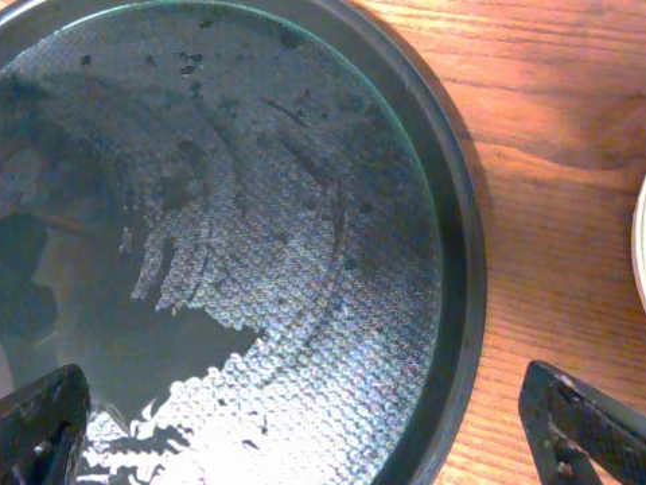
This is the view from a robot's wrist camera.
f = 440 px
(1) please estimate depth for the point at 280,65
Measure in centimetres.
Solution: 24 cm
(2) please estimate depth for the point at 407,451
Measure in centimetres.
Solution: 20 cm
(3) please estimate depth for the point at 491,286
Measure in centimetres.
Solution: 21 cm
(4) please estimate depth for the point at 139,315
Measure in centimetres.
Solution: 23 cm
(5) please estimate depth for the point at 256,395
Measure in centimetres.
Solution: 22 cm
